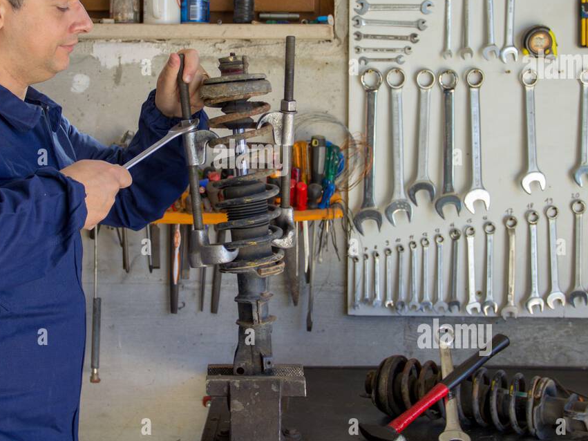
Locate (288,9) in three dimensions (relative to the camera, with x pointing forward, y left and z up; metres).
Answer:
(2.94, 0.02, 0.73)

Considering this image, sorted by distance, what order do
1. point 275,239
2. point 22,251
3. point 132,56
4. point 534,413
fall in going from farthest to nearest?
point 132,56
point 534,413
point 275,239
point 22,251

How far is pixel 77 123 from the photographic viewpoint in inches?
113

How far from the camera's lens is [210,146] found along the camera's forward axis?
1.55m

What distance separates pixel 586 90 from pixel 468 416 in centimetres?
126

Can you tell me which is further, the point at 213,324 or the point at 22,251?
the point at 213,324

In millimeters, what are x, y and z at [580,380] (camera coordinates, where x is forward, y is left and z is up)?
(2714, -884, -494)

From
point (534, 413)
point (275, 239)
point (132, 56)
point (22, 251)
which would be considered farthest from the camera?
point (132, 56)

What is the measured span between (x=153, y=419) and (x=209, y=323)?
1.30 feet

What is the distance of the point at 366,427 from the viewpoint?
6.75 ft

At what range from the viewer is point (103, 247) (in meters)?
2.93

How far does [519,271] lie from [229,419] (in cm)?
135

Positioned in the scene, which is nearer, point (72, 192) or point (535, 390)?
point (72, 192)

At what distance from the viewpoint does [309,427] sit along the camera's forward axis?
2.17 m

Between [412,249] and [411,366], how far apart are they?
0.76m

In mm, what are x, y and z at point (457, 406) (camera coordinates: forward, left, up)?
(2114, -396, -451)

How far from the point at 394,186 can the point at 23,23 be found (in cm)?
169

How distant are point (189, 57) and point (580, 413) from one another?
1.27 meters

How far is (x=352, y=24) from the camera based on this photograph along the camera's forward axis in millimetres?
2840

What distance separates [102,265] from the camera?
9.64ft

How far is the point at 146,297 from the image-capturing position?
9.70ft

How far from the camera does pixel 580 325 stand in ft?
9.74

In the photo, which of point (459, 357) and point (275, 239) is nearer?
point (275, 239)
